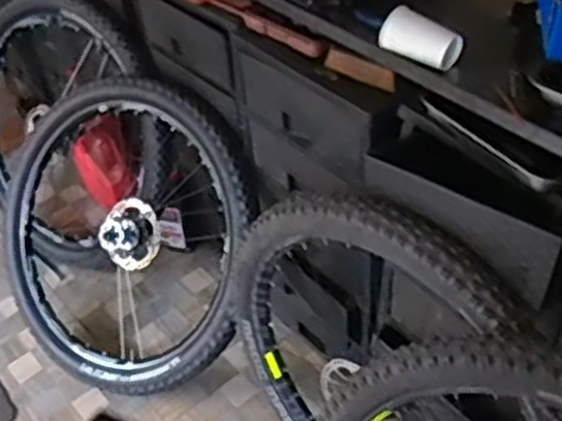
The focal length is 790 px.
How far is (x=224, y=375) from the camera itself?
173.7 cm

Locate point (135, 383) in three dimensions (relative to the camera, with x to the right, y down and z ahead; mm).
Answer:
(-309, 369, 1663)

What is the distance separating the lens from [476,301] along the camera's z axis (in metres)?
1.032

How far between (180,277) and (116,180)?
31.3cm

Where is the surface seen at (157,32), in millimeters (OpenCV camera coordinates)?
(-262, -378, 1659)

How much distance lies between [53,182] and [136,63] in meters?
0.575

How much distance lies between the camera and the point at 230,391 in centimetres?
173.2

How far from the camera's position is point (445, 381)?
39.64 inches

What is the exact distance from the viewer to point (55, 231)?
2.021 m

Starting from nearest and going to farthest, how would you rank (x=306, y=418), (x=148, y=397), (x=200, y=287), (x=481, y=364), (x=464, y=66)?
(x=481, y=364) → (x=464, y=66) → (x=306, y=418) → (x=148, y=397) → (x=200, y=287)

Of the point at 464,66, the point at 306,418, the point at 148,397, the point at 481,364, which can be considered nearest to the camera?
the point at 481,364

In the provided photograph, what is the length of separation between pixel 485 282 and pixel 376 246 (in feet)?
0.534

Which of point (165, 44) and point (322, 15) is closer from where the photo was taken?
point (322, 15)

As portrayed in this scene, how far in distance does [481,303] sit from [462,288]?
3.1 cm

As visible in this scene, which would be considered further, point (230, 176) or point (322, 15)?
point (230, 176)

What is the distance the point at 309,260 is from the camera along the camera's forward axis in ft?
5.024

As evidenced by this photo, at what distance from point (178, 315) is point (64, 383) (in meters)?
0.320

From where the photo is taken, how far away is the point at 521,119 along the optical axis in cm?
97.0

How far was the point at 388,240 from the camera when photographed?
1097 mm

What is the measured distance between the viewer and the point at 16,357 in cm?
184.0

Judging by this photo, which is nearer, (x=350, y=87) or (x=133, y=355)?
(x=350, y=87)

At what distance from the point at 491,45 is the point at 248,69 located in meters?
0.476

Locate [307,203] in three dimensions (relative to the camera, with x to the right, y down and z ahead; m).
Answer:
(0.040, -0.010, 1.201)
